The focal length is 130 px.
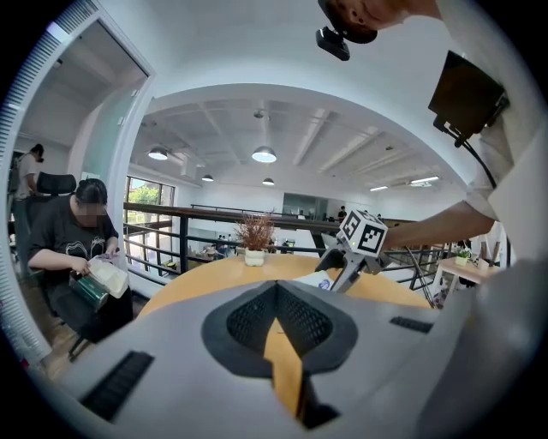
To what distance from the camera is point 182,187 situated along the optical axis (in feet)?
15.716

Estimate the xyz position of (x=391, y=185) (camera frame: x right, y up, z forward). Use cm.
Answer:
(485.9, 136.1, 412.8)

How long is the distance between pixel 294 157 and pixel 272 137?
147.7 centimetres

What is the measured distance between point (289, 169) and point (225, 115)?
10.759ft

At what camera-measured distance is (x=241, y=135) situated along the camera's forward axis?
132.08 inches

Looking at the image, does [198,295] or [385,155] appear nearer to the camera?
[198,295]

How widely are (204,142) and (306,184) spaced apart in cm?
418.0

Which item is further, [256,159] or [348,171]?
[348,171]

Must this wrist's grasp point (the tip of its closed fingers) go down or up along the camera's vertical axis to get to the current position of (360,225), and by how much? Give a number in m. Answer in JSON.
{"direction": "up", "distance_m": 0.040}

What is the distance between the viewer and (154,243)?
3419 millimetres

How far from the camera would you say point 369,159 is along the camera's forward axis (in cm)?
350.0

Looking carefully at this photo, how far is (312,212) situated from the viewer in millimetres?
5354

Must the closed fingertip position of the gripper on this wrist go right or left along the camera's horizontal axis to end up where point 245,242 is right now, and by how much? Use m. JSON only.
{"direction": "left", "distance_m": 0.133}

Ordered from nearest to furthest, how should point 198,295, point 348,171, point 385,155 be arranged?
point 198,295 → point 385,155 → point 348,171

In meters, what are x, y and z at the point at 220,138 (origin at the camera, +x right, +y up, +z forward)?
(-1.651, 2.497, 3.472)

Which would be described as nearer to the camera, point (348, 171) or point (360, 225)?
point (360, 225)

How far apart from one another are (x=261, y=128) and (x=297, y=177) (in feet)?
8.654

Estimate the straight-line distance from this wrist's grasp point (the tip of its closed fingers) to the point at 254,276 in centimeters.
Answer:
41.9

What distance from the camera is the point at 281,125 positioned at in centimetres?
292.7

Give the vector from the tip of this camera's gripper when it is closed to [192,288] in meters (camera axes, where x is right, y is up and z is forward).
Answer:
(-0.261, -0.164, 0.223)

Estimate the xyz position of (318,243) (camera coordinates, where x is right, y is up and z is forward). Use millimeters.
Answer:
(1445, -794, 4024)

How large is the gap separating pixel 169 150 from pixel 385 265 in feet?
14.661

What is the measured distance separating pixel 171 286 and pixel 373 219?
565 millimetres

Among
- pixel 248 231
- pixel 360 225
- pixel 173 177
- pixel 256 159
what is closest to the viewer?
pixel 360 225

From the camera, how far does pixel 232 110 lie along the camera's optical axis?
233.4 centimetres

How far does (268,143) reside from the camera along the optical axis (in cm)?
373.0

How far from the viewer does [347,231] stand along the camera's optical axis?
0.827 feet
